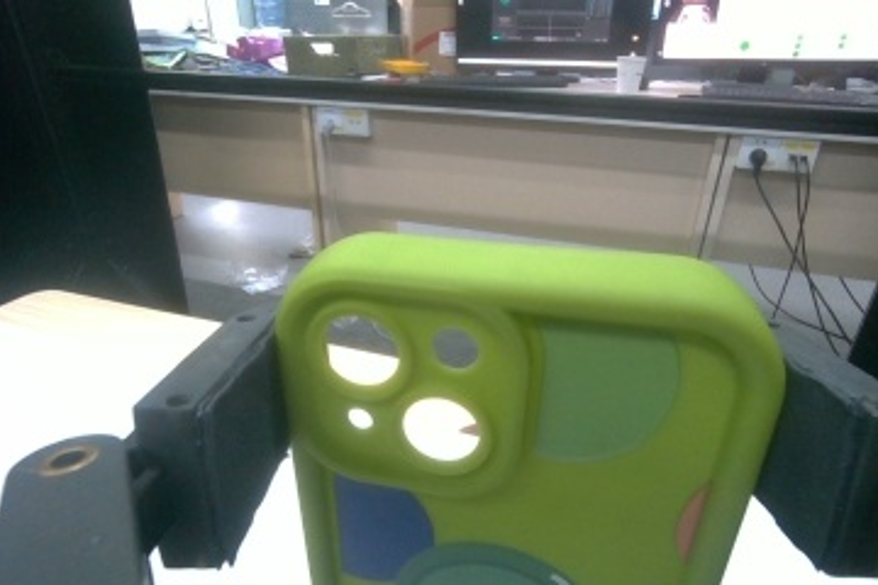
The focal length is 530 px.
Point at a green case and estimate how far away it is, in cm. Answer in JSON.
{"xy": [532, 454], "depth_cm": 8.6}
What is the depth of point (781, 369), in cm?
7.6
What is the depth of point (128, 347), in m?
0.488
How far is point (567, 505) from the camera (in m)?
0.087
